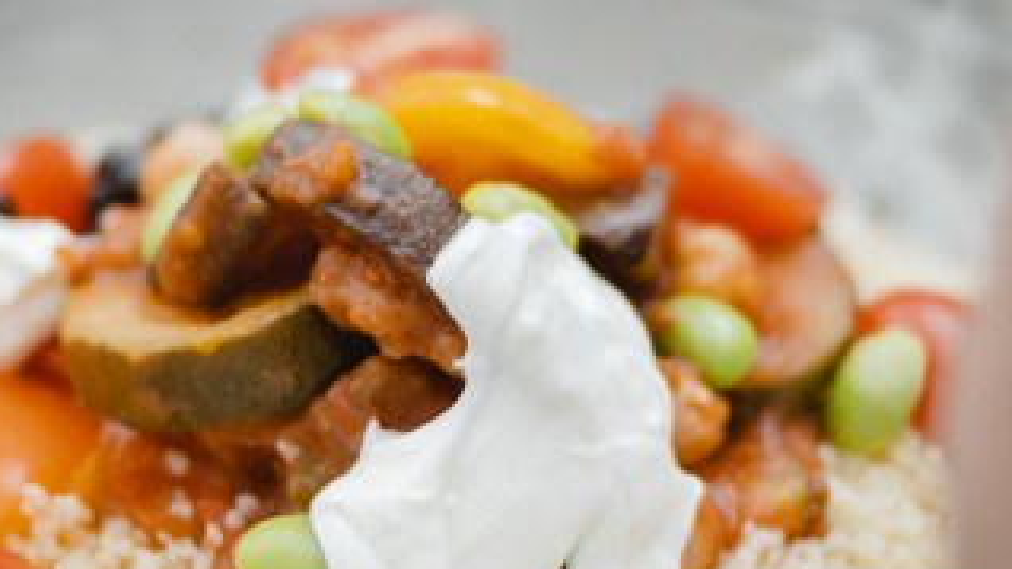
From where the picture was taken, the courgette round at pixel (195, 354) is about 422mm away.
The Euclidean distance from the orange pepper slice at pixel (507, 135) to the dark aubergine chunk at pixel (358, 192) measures 34mm.
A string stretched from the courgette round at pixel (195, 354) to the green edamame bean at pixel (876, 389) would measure 90mm.
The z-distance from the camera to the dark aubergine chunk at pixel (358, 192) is 412mm.
